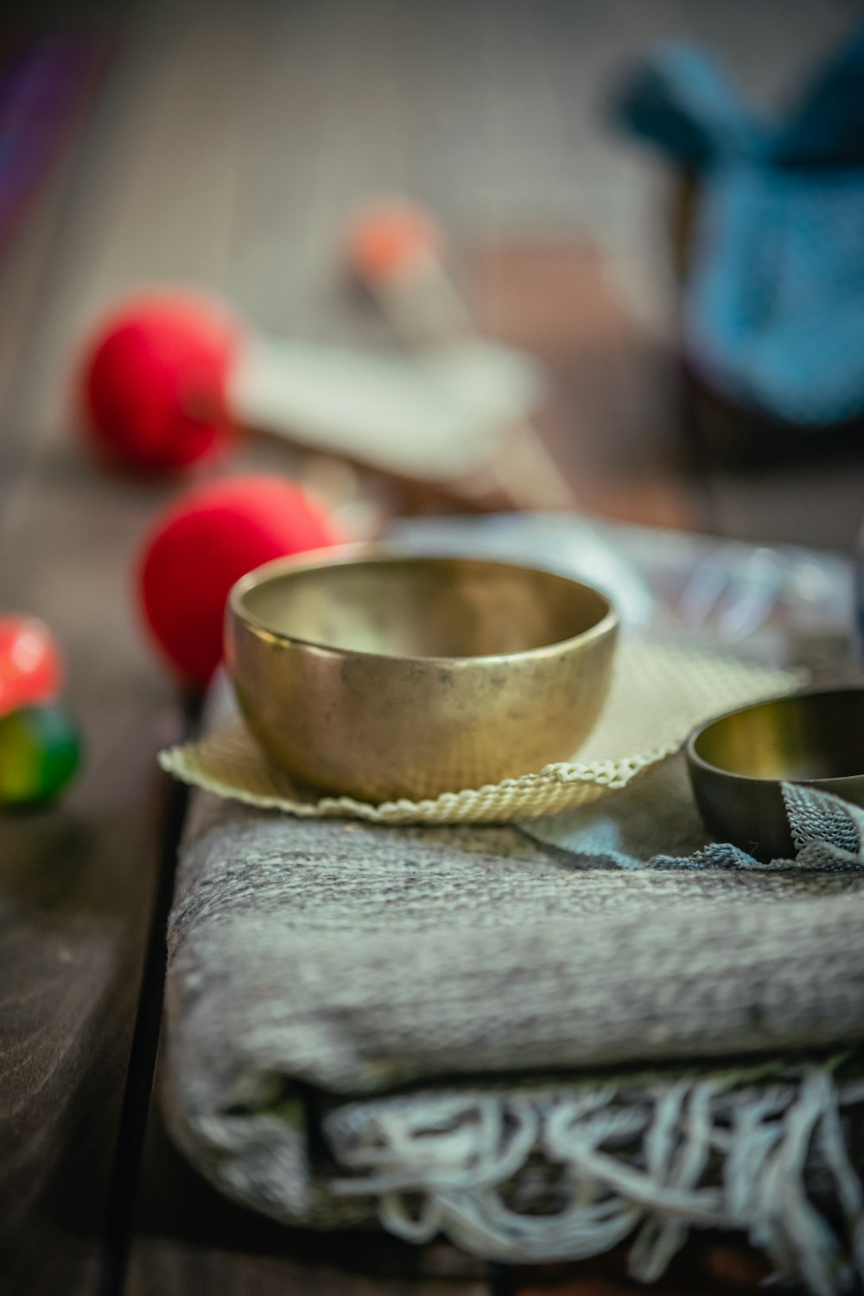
| the point at <273, 703> camera depth | 24.2 in. |
| the small brass bowl seen at <416, 668> depth | 23.3 in. |
| distance camera to the crocheted cream doily | 23.7 in. |
| the point at <312, 674> compared to the point at <477, 1000>, nearer | The point at <477, 1000>. |
| the crocheted cream doily seen at <599, 769> to the small brass bowl seen at <416, 668> dist | 2.5 in. |
| Euclidean the point at <312, 674>–the point at <273, 703> | 0.8 in. |
| the point at <533, 725> distance from viewpoint | 23.8 in. |
